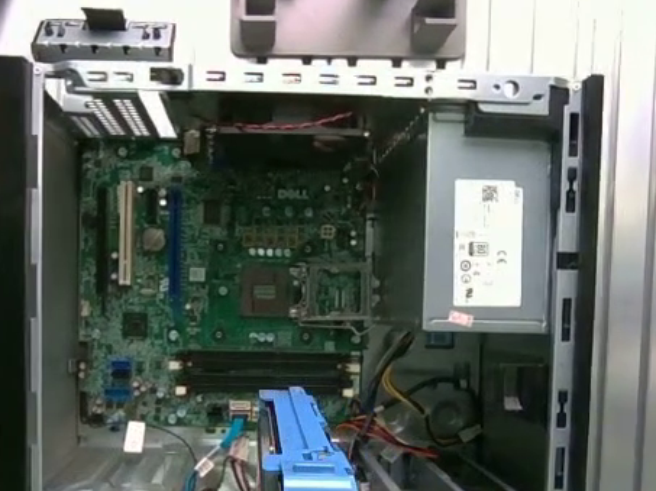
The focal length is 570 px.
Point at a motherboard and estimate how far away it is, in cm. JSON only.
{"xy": [226, 280], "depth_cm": 48.8}
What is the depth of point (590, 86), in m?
0.336
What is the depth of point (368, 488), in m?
0.456
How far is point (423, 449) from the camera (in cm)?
46.3
